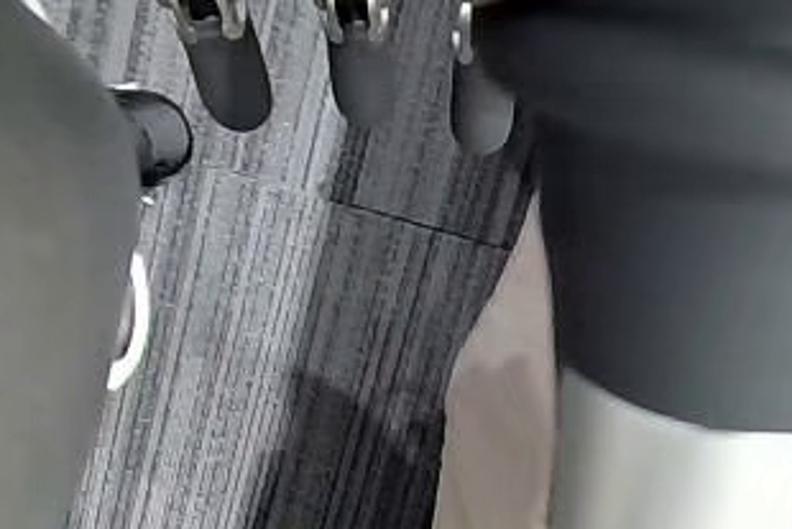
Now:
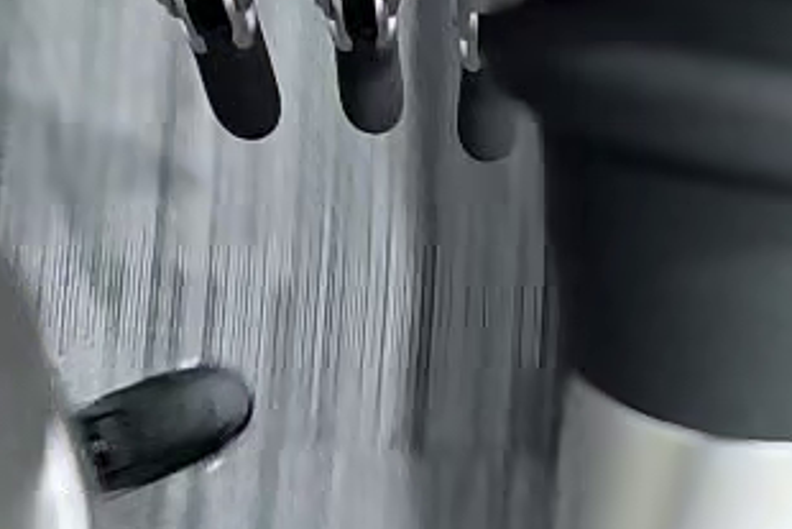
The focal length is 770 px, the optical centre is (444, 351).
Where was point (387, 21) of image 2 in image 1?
on the gripper
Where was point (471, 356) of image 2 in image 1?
[425, 119]
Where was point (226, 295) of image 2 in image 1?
out of view
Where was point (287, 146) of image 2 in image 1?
out of view
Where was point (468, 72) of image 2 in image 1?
on the gripper
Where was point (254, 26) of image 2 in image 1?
on the gripper
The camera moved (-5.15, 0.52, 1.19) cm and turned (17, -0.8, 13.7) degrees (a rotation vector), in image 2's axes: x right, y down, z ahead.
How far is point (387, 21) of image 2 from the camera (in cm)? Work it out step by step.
Match in image 1: it moves with the camera, so can't triangulate
Depth by eye ≈ 17.1 cm
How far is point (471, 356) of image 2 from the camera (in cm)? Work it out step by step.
Match in image 1: (425, 119)
Lens distortion: small
With the camera's turn undone = (425, 119) rotated by (-17, 0.8, -13.7) degrees = (411, 361)
Disparity in x = 411 - 471 = -60 px
Pixels from centre = 411 - 444 = -33 px
Depth = (focal length · move right - pixels from centre · move ahead) / disparity = (770 · (-5.15) - (-33) · 1.19) / (-60) = (-3965.5 - (-39.27)) / (-60) = -3926.23 / (-60) = 65.4 cm
